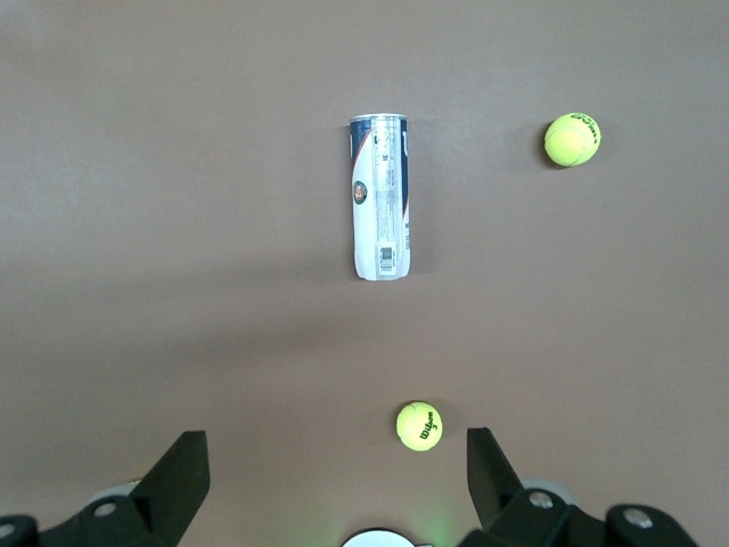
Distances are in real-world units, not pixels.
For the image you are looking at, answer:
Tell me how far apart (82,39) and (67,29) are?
0.022 metres

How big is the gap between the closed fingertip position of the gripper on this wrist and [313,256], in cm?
49.1

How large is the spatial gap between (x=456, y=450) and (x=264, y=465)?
31.0cm

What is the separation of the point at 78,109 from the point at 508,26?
59.3 cm

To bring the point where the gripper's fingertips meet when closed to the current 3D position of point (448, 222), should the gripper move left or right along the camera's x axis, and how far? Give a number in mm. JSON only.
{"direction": "right", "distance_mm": 126}

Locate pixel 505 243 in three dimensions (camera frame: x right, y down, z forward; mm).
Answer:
(198, -46, 633)

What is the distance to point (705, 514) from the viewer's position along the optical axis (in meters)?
0.718

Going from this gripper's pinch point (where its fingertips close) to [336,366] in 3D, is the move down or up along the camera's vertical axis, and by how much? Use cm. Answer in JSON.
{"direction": "down", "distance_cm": 8.0}

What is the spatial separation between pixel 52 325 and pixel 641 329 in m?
0.892

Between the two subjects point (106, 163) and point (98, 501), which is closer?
point (98, 501)

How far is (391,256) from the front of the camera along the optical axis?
580mm

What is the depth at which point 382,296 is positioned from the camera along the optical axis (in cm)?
65.3

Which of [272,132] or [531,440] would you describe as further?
[531,440]

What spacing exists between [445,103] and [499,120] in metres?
0.077

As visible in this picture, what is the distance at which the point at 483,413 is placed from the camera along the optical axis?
0.688 m

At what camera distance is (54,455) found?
2.338 feet

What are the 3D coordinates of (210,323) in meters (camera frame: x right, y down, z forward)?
(-0.237, 0.072, 0.664)

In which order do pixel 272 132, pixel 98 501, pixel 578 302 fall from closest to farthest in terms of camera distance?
pixel 98 501 < pixel 272 132 < pixel 578 302

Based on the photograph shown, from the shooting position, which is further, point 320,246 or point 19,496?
point 19,496

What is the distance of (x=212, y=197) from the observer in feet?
2.053

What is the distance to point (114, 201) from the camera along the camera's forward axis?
62.8 centimetres

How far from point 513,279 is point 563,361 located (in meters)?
0.154

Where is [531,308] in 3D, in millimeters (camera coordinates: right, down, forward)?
(243, 49, 652)

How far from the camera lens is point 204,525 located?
73.8 centimetres

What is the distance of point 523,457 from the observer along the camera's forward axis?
70.3 cm

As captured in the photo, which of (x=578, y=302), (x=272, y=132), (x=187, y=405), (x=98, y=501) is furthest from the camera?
(x=187, y=405)

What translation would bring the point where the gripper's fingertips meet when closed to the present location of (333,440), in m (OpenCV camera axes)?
(-0.044, 0.204, 0.538)
